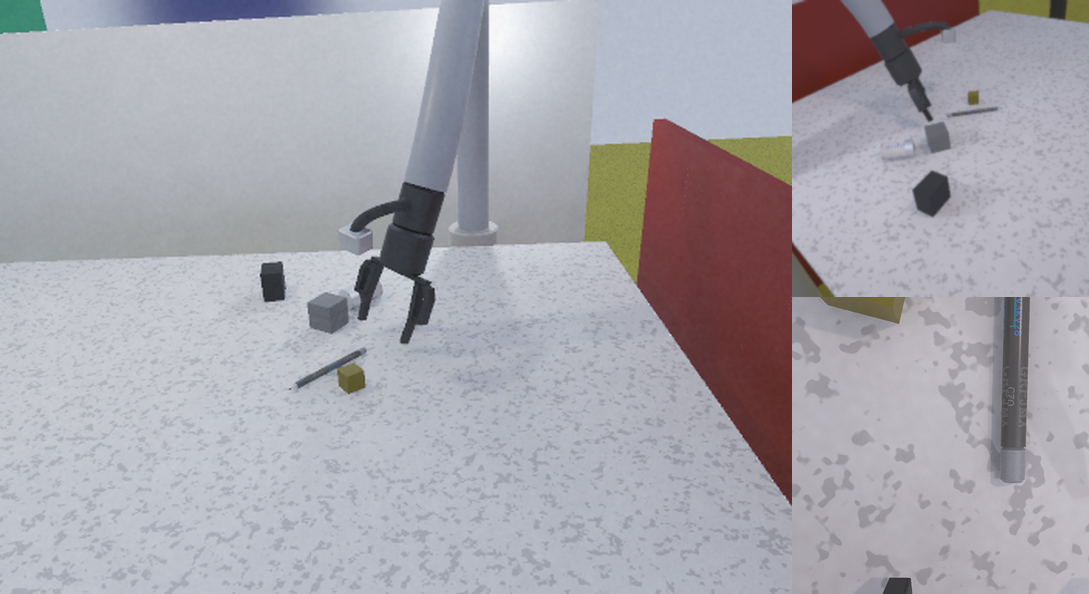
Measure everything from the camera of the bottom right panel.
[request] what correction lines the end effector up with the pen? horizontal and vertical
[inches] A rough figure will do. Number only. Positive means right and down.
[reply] 0, -2
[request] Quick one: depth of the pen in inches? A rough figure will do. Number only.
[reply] 6
